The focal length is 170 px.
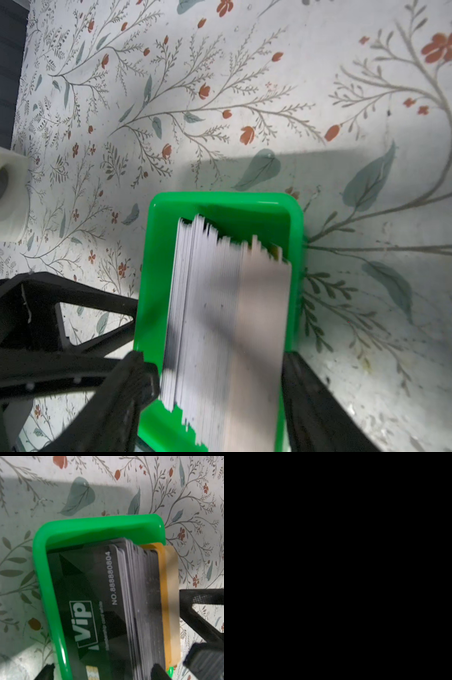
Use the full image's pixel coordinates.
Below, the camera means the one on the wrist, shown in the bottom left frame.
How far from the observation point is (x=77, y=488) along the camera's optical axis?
0.125 meters

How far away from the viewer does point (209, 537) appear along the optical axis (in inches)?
11.02

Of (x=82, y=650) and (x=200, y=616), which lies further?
(x=200, y=616)

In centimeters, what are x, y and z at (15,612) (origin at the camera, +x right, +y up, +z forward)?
(-6.0, -2.6, 10.0)

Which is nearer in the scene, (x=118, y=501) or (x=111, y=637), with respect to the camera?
(x=111, y=637)

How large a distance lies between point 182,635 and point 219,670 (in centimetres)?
17.3

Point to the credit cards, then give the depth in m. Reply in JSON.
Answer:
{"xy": [95, 609], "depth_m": 0.096}

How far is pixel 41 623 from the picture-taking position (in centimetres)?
11.0

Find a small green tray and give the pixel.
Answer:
(95, 521)

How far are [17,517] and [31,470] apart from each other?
0.029m

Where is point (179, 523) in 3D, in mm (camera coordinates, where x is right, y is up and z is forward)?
(83, 51, 220)

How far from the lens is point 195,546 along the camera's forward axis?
0.251 meters

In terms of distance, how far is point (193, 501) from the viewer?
0.790ft

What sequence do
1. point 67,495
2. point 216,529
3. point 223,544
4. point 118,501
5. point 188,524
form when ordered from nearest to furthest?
point 67,495 < point 118,501 < point 188,524 < point 216,529 < point 223,544

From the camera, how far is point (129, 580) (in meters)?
0.093

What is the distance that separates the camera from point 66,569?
9.6cm

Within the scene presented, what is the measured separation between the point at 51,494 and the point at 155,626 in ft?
0.353

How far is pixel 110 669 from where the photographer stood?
3.96 inches

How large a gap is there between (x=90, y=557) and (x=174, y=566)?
0.065 metres
